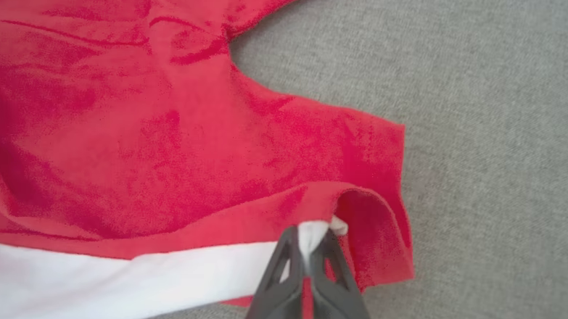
Measured from the camera, the spot at 530,134 is 137 millimeters away.
Out of the spot at 186,309 and the spot at 138,19, closest to the camera is the spot at 186,309.
By my estimate, the spot at 463,232 is 130 millimeters from the camera.
